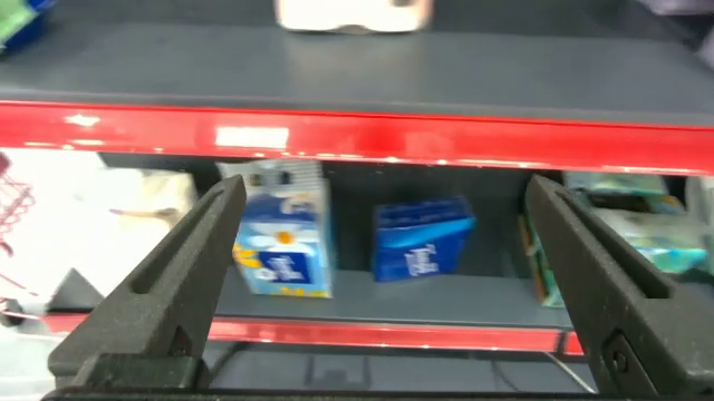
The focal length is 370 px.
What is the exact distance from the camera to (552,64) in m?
0.34

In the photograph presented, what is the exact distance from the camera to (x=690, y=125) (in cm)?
28.7

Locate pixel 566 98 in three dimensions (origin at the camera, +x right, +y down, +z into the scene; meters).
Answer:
(0.170, -0.086, 0.300)

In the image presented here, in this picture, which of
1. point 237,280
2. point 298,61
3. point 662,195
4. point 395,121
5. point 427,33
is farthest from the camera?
point 237,280

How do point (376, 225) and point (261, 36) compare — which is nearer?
point (261, 36)

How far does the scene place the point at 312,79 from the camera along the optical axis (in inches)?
12.63

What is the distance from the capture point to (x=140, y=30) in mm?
395

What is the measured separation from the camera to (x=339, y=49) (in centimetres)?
36.0

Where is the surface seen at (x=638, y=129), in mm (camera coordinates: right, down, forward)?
(222, -58, 289)

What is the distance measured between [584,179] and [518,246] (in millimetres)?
197

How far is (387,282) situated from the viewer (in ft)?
2.14

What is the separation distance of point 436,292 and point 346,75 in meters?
0.44

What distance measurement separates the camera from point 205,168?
0.75 meters

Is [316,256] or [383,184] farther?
[383,184]

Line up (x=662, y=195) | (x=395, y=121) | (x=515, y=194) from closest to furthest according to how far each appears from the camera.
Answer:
(x=395, y=121) → (x=662, y=195) → (x=515, y=194)

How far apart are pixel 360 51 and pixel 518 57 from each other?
0.15 metres

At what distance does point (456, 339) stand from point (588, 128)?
0.42 metres

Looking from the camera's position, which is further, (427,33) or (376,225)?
(376,225)

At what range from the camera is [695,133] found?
287 millimetres

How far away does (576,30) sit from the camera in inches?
15.47

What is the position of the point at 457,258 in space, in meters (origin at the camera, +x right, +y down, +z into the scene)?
(0.171, 0.097, 0.630)

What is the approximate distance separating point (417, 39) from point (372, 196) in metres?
0.43

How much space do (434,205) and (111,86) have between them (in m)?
0.43
